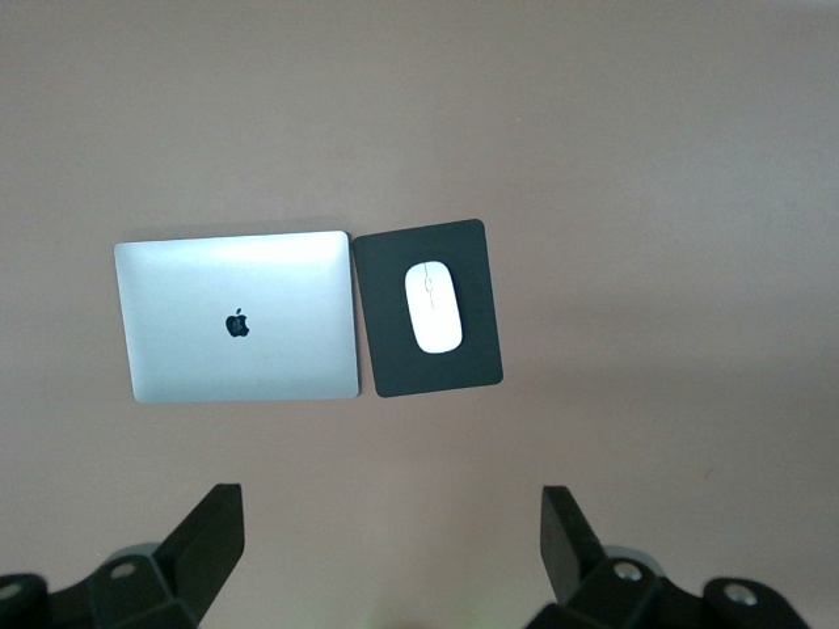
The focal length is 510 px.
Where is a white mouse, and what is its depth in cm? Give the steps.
Position in the image: (429, 288)
Edge pixels: (424, 262), (442, 352)
Size in the image = sqrt((442 - 424)**2 + (352 - 262)**2) = 92 px
Actual size ~ 11.3 cm
Depth = focal length * actual size / size in the image = 510 * 11.3 / 92 = 62.6 cm
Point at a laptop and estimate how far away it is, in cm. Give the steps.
Position in the image: (243, 317)
Edge pixels: (125, 326), (353, 313)
Size in the image = sqrt((353 - 125)**2 + (326 - 313)**2) = 228 px
Actual size ~ 30.4 cm
Depth = focal length * actual size / size in the image = 510 * 30.4 / 228 = 68.0 cm
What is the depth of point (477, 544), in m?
0.681
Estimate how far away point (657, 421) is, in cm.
64.4
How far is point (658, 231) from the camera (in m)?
0.611
